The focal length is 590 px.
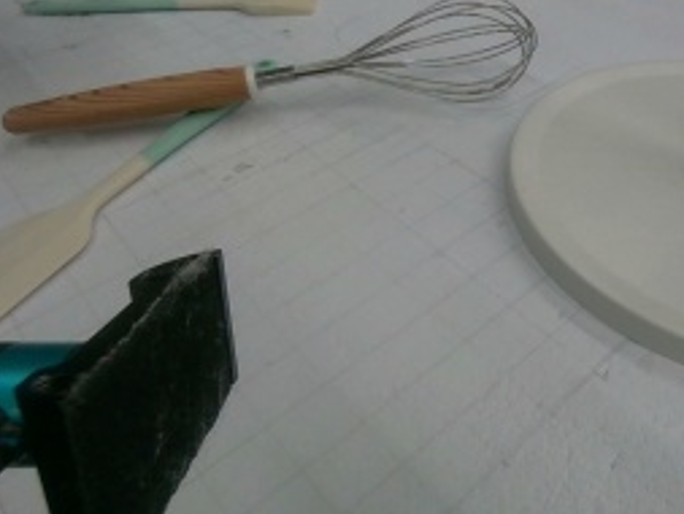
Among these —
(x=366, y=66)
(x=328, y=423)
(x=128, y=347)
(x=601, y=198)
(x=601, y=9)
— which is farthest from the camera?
(x=601, y=9)

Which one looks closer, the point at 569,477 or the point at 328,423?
the point at 569,477

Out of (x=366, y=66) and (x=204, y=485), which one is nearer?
(x=204, y=485)

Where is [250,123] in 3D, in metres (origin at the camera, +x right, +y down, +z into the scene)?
(-0.047, -0.071, 0.322)

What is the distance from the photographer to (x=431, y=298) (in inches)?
8.81

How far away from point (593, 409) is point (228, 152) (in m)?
0.21

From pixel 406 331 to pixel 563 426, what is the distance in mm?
64

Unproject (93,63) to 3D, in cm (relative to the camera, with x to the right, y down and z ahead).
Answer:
(-15.0, -11.9, 38.3)

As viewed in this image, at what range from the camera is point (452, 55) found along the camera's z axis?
35.6 centimetres

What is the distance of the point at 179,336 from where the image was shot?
8.3 centimetres

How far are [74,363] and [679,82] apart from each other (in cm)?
32.5

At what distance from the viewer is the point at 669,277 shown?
20.3cm

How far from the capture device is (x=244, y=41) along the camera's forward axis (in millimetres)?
390

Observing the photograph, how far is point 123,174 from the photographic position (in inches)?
11.57

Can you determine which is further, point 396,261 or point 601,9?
point 601,9

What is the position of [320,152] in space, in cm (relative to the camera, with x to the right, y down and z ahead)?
(-1.0, -5.2, 29.7)

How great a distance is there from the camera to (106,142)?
321 millimetres

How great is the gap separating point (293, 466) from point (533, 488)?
7.3 cm

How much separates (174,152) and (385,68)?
0.13 m

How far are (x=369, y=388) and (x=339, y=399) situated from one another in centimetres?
1.1

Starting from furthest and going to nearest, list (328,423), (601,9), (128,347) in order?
(601,9), (328,423), (128,347)

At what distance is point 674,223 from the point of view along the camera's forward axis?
0.22 meters

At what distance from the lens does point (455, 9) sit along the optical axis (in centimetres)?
40.1
